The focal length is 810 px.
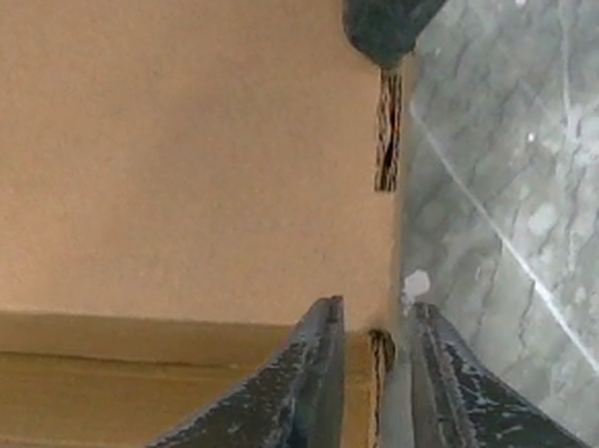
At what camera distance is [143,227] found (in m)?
0.177

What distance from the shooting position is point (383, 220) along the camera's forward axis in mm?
171

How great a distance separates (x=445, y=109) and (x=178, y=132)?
0.291ft

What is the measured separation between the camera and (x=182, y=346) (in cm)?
18.8

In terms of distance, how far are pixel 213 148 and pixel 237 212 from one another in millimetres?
16

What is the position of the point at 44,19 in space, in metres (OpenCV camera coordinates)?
(-0.060, -0.049, 0.199)

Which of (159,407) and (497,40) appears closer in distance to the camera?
(159,407)

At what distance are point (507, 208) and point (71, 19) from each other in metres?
0.124

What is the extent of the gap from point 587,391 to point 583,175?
0.062 meters

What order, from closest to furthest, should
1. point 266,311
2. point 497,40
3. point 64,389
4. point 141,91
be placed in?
point 266,311 → point 141,91 → point 64,389 → point 497,40

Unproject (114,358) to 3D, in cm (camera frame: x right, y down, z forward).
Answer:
(-4.5, 3.3, 20.5)

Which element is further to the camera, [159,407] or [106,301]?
[159,407]

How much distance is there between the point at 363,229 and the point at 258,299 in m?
0.026

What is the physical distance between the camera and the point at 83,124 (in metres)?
0.187

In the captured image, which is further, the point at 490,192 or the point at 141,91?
the point at 490,192

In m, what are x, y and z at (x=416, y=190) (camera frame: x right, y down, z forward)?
(0.034, -0.010, 0.229)

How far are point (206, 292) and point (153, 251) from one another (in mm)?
15

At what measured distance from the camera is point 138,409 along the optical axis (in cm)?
20.5

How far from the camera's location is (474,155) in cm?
23.1

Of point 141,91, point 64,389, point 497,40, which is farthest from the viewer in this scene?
point 497,40

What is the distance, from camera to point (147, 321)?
0.173 m

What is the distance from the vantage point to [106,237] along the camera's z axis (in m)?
0.177

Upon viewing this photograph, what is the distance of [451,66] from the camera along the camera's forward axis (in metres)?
0.241
